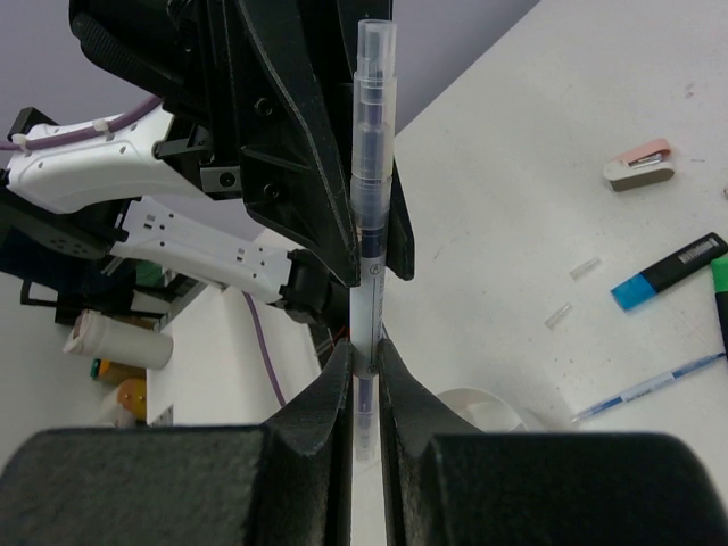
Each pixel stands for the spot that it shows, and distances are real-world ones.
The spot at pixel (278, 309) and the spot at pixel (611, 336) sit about 54 cm from each other.
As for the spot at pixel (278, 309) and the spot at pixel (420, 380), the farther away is the spot at pixel (278, 309).
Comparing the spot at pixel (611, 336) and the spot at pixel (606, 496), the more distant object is the spot at pixel (611, 336).
